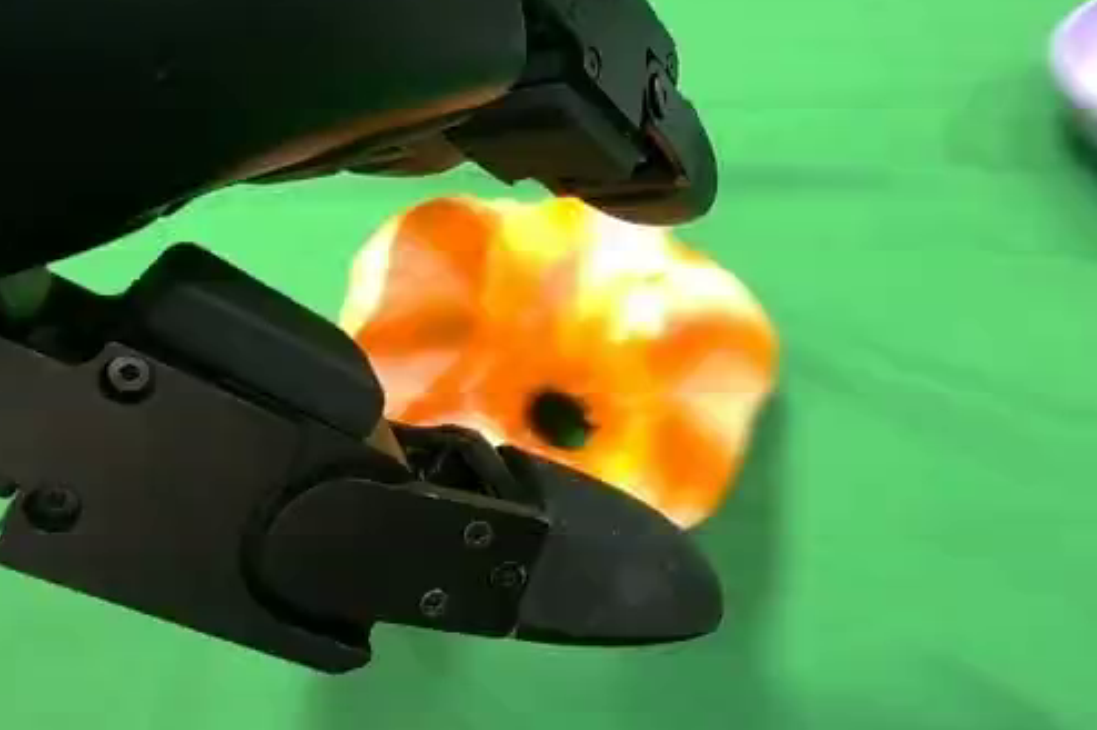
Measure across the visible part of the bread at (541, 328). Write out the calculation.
Actual span ≈ 10.4 cm
Edges: (353, 261), (761, 408)
Span in pixels = √((761 − 353)² + (408 − 261)²) = 434 px
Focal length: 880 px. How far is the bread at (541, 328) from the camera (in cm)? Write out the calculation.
Depth = focal length × actual span ÷ span in pixels = 880 × 10.4 ÷ 434 = 21.1 cm
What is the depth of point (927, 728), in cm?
14.2
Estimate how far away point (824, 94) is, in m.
0.350
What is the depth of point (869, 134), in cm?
31.5
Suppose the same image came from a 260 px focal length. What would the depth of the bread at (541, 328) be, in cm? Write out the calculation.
Depth = focal length × actual span ÷ span in pixels = 260 × 10.4 ÷ 434 = 6.2 cm
